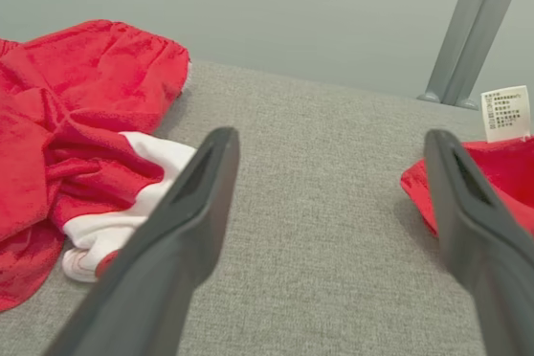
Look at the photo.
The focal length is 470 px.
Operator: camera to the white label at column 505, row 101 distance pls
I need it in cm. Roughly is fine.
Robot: About 26 centimetres.
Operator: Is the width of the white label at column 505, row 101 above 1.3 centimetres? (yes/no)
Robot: Yes.
